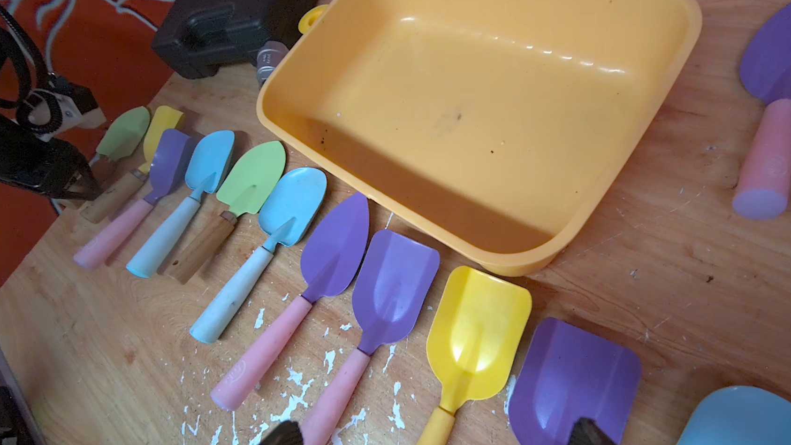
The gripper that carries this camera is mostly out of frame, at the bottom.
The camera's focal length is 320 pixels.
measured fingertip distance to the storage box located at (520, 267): 127 mm
